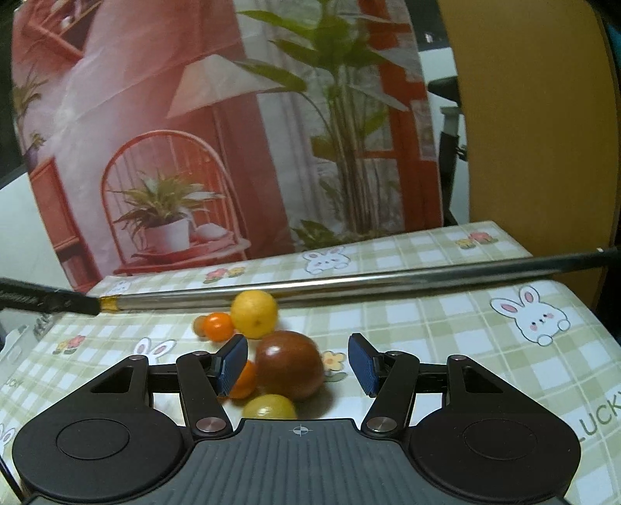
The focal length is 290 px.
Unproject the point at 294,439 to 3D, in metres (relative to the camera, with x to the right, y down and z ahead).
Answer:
(-0.001, 0.035, 0.054)

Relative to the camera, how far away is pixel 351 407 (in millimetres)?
243

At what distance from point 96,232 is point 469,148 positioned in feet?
3.597

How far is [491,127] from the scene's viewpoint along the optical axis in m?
0.418

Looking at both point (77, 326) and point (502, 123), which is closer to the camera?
point (502, 123)

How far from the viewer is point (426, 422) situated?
55 mm

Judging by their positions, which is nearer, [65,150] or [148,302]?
[148,302]

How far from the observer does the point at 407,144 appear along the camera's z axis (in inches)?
25.81

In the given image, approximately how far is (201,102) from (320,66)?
30.7 cm

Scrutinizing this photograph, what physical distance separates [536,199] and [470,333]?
1.074 feet

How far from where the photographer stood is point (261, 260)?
1.844 feet

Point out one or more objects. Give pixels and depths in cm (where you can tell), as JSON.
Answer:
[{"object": "lemon", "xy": [254, 314], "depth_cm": 32.6}, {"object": "orange", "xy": [244, 381]}, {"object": "pole", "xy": [349, 285], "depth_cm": 37.8}, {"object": "yellow-green fruit", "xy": [269, 406], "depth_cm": 20.1}, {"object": "red apple", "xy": [289, 365], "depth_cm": 23.1}]

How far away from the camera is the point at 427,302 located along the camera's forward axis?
34.0 centimetres

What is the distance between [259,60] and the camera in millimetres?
559

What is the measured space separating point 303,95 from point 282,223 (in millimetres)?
341

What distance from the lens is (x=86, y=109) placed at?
600 mm

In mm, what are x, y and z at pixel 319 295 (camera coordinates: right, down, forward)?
(26, 31, 390)

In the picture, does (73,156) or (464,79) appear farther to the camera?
(73,156)
